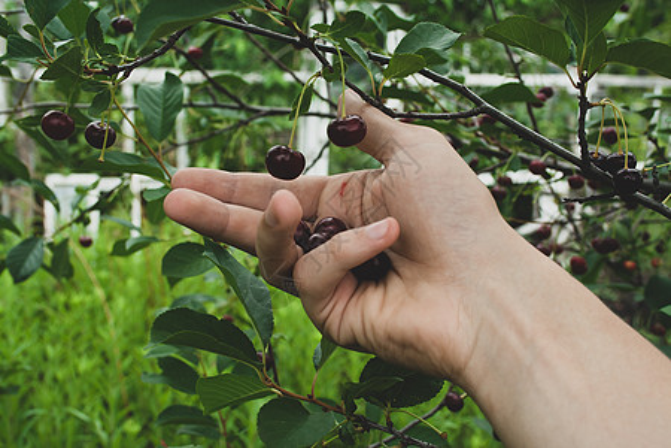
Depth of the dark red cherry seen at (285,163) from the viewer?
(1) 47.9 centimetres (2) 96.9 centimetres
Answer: 1
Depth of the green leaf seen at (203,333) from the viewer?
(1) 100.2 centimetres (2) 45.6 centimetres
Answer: 2
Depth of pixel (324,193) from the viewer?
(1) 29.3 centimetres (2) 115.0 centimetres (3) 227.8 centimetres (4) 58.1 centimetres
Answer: 4
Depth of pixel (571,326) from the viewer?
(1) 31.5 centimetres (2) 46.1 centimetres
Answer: 2
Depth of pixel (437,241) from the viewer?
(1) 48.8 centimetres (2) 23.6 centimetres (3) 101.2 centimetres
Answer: 1
